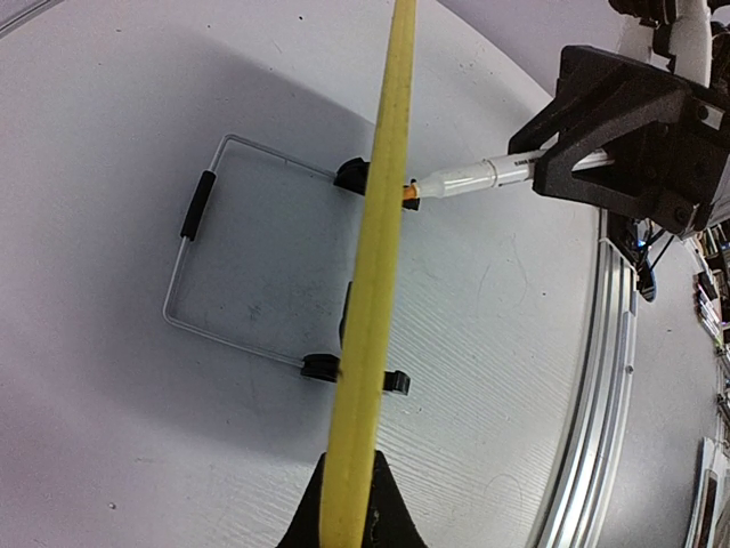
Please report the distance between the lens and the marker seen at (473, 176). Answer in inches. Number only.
4.6
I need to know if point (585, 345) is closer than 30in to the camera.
Yes
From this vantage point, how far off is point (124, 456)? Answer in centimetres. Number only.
18.7
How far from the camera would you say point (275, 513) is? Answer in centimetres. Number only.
21.2
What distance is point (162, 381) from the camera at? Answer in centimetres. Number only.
21.4
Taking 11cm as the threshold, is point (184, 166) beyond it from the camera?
Yes
